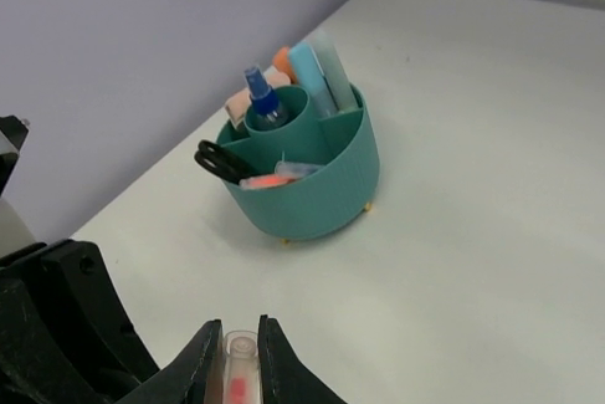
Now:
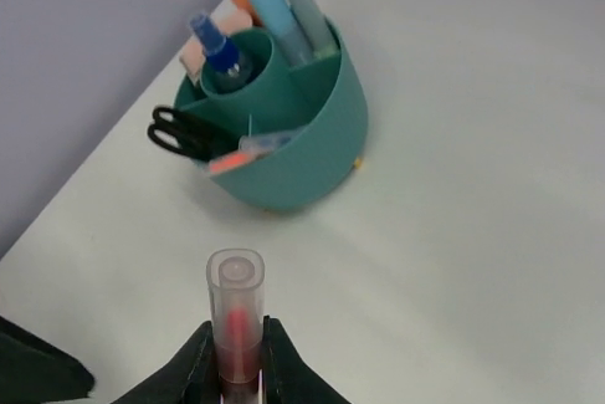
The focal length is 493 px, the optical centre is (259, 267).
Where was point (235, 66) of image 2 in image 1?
[274, 113]
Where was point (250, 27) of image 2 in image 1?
[288, 85]
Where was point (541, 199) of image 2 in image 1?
[523, 244]
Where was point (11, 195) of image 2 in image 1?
[45, 218]
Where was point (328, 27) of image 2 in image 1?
[352, 92]
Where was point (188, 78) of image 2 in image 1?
[230, 123]
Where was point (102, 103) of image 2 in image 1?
[141, 149]
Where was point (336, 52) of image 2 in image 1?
[357, 110]
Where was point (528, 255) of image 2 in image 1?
[512, 288]
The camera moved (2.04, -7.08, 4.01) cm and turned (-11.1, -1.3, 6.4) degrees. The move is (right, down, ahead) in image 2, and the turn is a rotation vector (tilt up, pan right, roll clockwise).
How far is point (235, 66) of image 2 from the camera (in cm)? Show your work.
Match in image 1: (274, 113)
Lens distortion: small
Without the rotation = (274, 113) rotated by (11.1, 1.3, -6.4) degrees = (263, -1)
Parallax in y = -1 - 66 = -67 px
Pixels from centre = -1 - 267 = -268 px
Depth = (focal length * move down - pixels from centre * move ahead) / parallax = (493 * (-7.08) - (-268) * 4.01) / (-67) = (-3490.44 - (-1074.68)) / (-67) = -2415.76 / (-67) = 36.1 cm
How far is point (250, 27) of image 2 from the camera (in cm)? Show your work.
Match in image 1: (288, 85)
Lens distortion: small
Without the rotation = (288, 85) rotated by (11.1, 1.3, -6.4) degrees = (274, -37)
Parallax in y = -37 - 27 = -64 px
Pixels from centre = -37 - 267 = -304 px
Depth = (focal length * move down - pixels from centre * move ahead) / parallax = (493 * (-7.08) - (-304) * 4.01) / (-64) = (-3490.44 - (-1219.04)) / (-64) = -2271.4 / (-64) = 35.5 cm
